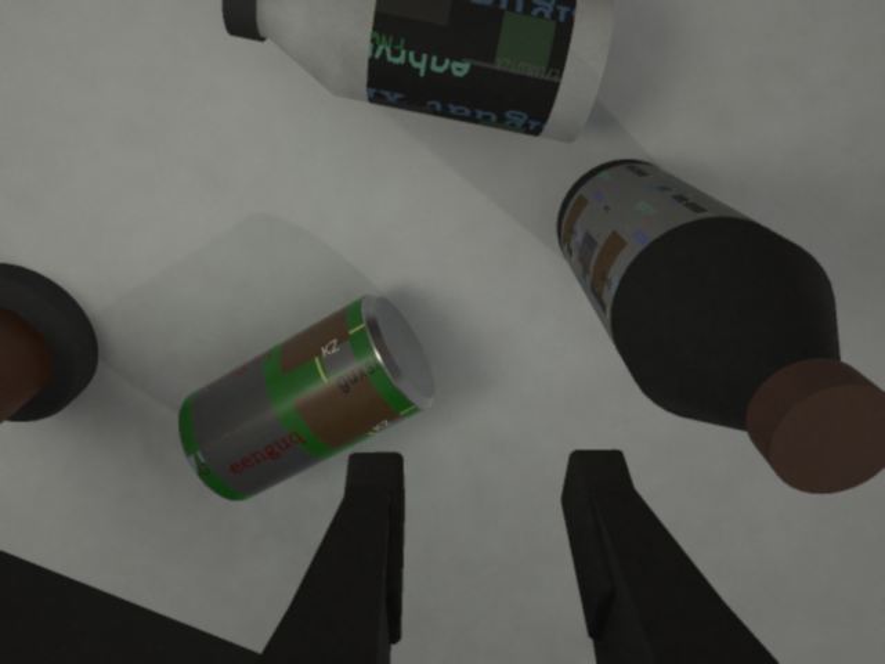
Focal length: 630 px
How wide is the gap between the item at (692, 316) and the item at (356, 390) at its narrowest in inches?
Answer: 3.6 inches.
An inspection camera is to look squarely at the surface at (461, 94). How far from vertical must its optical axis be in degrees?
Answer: 38 deg.
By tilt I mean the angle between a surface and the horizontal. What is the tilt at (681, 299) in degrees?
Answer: 64 deg.
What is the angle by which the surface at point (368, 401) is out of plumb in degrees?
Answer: 84 deg.
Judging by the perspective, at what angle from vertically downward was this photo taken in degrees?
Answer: 24 deg.
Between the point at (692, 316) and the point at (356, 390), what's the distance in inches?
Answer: 6.5 inches.
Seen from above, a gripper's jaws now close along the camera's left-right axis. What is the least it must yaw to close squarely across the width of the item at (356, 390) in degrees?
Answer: 59 deg.
